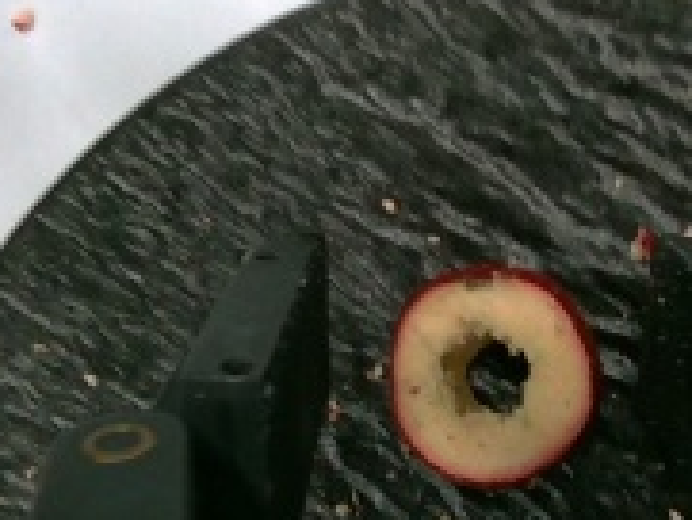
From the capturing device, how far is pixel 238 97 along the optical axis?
0.13 metres

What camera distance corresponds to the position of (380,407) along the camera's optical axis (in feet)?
0.42

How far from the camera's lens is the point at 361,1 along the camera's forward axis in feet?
0.41

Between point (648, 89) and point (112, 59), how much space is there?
4.01 inches

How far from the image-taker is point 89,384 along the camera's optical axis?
5.31 inches

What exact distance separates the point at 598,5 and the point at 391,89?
0.03 metres

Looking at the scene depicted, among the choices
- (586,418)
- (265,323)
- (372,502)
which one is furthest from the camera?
(372,502)

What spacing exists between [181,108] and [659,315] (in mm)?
78

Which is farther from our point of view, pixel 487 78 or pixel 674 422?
pixel 487 78

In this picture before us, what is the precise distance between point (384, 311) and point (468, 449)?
2.8 cm

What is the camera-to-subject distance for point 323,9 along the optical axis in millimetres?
126

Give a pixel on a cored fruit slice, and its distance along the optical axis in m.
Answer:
[495, 380], 0.109 m

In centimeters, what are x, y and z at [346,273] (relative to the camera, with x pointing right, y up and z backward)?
(0.0, -0.2, -12.9)

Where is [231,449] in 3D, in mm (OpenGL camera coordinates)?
(-9, -16, -71)

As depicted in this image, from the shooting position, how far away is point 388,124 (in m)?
0.13

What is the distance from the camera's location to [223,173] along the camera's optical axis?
0.13 m

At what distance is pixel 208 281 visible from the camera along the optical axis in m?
0.13

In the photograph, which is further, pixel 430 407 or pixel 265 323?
pixel 430 407
